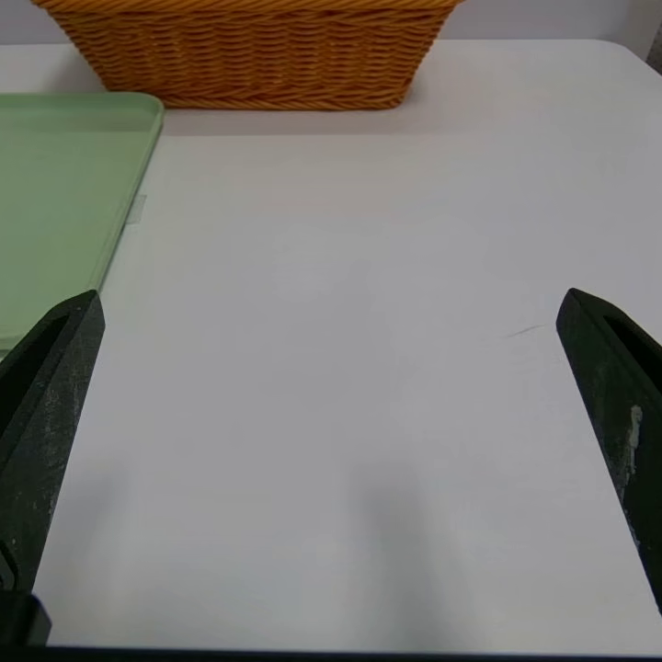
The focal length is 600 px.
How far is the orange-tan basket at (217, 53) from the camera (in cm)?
41.6
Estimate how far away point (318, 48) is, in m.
0.396
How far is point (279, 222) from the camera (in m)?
0.333
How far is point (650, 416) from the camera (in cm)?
8.6
